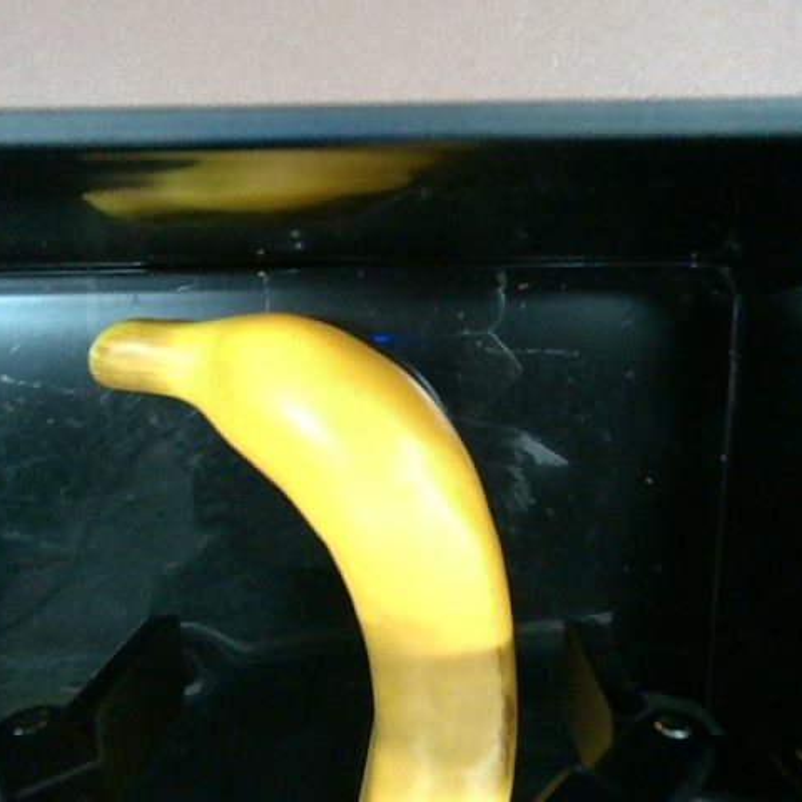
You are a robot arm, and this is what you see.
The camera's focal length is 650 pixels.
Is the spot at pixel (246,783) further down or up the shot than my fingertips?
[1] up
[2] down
[2]
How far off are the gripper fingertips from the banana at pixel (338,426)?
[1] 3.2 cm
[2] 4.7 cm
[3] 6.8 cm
[3]
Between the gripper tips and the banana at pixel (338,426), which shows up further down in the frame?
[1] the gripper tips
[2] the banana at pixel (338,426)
[1]
